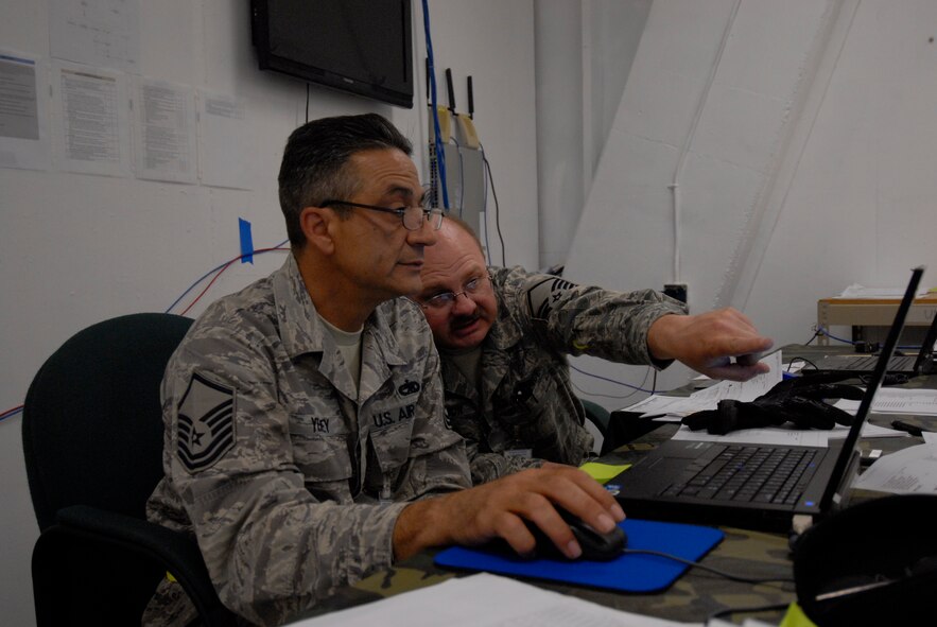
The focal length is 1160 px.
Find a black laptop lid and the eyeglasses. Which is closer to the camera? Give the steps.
Black laptop lid: at (869, 395), depth ≈ 117.5 cm
Eyeglasses: at (402, 212), depth ≈ 169.4 cm
Compare the depths: 117.5 < 169.4
Answer: black laptop lid
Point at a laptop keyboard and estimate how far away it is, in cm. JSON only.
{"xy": [749, 475], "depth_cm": 138.2}
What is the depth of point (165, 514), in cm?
159.3
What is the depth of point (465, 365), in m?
2.013
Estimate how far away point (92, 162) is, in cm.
210.4
